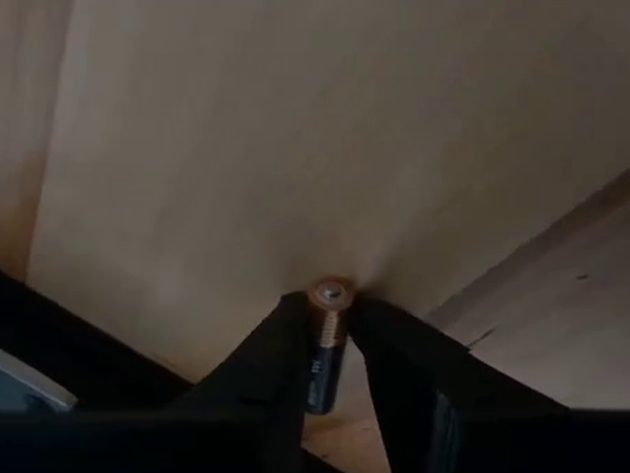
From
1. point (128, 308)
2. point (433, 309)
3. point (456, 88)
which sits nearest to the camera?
point (456, 88)

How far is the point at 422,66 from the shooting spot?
0.209 feet

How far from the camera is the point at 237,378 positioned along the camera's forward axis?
0.213 ft

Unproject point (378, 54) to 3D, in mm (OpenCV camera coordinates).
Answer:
(9, -26, 64)

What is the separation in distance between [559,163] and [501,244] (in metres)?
0.017

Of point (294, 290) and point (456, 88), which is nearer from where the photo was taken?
point (456, 88)

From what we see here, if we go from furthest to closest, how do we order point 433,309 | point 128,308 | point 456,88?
point 128,308, point 433,309, point 456,88

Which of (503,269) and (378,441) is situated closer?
(503,269)

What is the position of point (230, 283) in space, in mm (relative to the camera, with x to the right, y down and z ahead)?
(-19, 11, 102)

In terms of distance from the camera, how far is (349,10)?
0.062 meters

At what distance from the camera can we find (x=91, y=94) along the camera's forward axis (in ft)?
0.266

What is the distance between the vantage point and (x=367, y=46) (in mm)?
64

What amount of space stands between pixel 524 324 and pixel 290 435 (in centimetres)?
4.7

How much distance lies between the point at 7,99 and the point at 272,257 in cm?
6.4

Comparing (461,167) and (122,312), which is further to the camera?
(122,312)

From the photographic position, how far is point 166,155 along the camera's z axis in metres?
0.084

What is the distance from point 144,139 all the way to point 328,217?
38 mm

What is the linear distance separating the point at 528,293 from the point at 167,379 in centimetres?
10.4

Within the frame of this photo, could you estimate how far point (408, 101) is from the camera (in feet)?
0.219

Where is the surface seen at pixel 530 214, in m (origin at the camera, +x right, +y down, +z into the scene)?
(0.034, -0.003, 0.073)

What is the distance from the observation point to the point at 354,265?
8.7cm

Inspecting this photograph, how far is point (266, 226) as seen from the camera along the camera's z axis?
87mm
